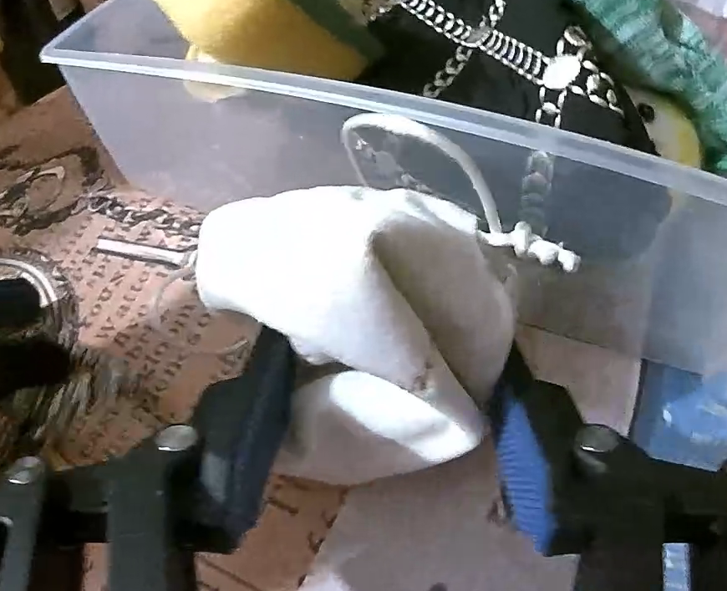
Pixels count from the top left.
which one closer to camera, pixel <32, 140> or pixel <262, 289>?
pixel <262, 289>
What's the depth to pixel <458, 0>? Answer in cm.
14.0 centimetres
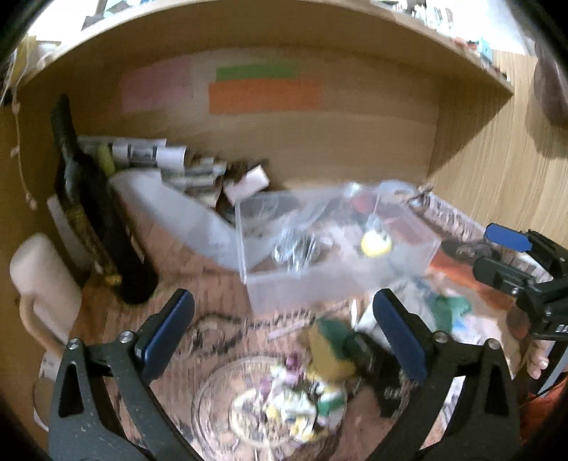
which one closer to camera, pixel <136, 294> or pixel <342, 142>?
pixel <136, 294>
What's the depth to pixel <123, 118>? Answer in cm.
29.3 centimetres
